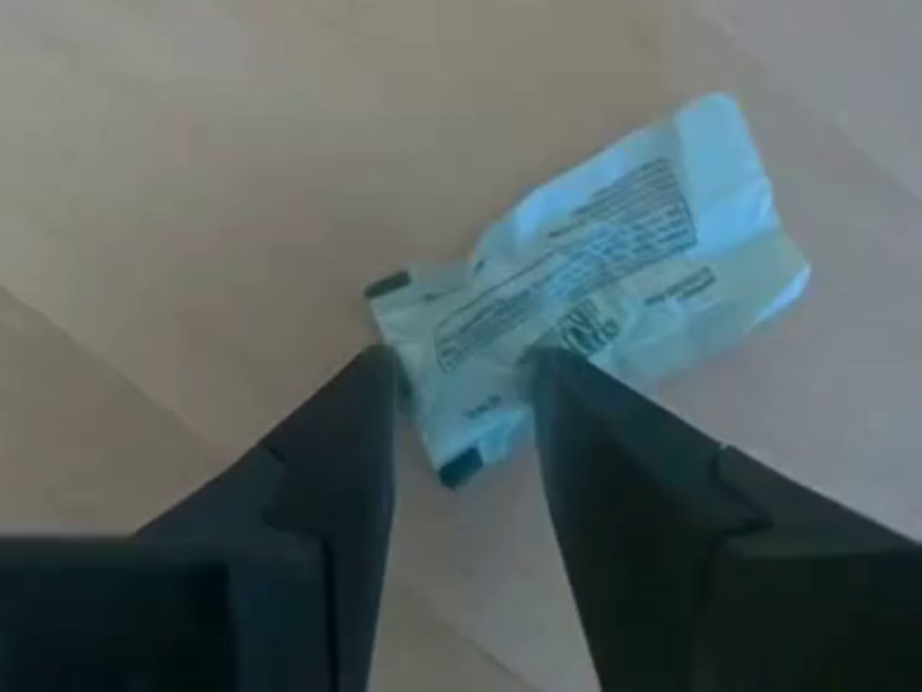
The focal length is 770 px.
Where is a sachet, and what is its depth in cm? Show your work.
Position in the image: (599, 282)
Edge pixels: (410, 379), (770, 191)
Span in pixels = sqrt((770 - 410)**2 + (379 - 191)**2) = 406 px
Real span ~ 5.6 cm
Depth = focal length * real span / span in pixels = 770 * 5.6 / 406 = 10.6 cm
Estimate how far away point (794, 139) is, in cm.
10.9
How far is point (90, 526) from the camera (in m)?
0.101
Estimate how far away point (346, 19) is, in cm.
10.5
